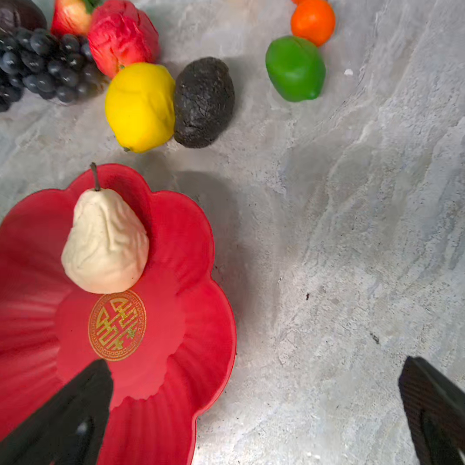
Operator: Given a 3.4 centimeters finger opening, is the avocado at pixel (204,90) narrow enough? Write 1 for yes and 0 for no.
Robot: 0
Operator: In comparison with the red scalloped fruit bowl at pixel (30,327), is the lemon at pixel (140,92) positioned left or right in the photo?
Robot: right
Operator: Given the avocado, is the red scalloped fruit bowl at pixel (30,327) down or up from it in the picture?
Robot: down
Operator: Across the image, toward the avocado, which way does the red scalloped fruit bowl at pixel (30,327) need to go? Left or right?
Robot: right
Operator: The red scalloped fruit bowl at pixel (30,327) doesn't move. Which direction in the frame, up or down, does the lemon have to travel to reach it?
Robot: down
